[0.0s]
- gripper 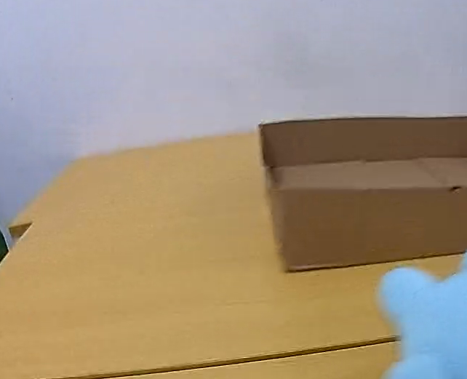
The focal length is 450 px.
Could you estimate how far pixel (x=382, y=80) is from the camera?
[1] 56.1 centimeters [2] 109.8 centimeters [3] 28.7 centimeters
2
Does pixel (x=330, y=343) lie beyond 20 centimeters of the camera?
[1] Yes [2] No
1
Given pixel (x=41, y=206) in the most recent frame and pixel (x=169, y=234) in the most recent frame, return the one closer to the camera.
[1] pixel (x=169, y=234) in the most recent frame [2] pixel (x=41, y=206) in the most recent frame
1
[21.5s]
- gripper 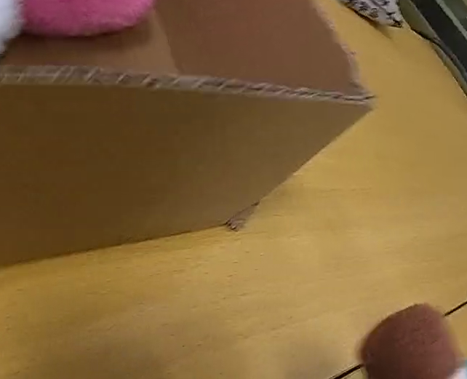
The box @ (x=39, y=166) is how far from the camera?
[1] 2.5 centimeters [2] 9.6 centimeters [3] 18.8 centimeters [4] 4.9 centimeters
2
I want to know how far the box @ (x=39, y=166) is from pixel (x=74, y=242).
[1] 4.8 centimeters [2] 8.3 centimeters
1
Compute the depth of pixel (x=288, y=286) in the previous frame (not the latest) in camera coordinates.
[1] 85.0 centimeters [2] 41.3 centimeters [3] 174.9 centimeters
2
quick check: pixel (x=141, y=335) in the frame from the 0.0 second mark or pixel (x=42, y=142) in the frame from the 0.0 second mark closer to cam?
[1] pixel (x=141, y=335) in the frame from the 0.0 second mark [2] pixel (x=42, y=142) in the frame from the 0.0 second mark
1
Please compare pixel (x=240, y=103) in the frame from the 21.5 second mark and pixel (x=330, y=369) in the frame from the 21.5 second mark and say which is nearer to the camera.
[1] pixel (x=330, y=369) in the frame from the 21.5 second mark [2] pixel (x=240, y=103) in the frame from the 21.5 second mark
2
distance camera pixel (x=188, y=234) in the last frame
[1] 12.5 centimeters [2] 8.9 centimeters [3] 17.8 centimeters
3
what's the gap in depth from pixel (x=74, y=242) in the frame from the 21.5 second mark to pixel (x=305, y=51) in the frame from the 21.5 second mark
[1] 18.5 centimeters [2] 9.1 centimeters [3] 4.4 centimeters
3
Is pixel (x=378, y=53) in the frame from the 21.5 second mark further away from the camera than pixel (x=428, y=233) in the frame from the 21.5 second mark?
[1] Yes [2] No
1
